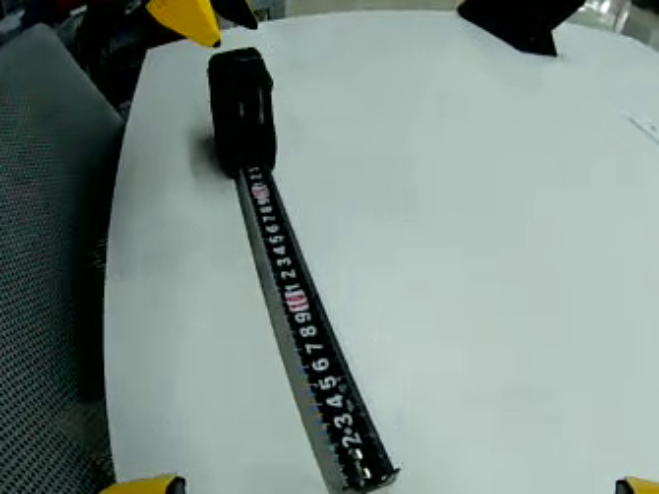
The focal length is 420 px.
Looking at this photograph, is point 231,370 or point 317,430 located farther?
point 231,370

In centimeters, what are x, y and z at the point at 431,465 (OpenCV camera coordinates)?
(4.3, 9.8, 16.4)

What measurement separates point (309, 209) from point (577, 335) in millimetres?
188

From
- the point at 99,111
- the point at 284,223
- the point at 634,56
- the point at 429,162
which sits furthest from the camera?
the point at 634,56

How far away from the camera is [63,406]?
18.7cm

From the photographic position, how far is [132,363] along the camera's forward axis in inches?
8.04

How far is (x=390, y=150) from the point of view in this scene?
33.0cm

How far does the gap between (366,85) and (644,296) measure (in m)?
0.331

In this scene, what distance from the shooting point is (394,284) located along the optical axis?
0.236 m

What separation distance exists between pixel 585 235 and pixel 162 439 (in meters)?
0.302

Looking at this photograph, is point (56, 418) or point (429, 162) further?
point (429, 162)

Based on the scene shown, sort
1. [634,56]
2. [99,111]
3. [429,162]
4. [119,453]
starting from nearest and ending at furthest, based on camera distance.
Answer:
[119,453] → [429,162] → [99,111] → [634,56]

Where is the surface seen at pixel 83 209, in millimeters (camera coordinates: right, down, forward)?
(-205, -34, 302)

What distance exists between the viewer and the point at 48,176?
0.895 ft

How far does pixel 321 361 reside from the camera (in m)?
0.193

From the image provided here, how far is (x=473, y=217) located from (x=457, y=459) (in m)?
0.167

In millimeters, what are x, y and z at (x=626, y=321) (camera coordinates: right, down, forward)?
(185, 45, 211)

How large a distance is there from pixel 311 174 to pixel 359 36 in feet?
1.117

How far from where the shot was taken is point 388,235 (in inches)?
10.36

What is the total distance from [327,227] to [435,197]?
8.2cm

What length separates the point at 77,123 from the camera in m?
0.337

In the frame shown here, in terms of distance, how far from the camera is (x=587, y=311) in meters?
0.218

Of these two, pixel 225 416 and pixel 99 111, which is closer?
pixel 225 416
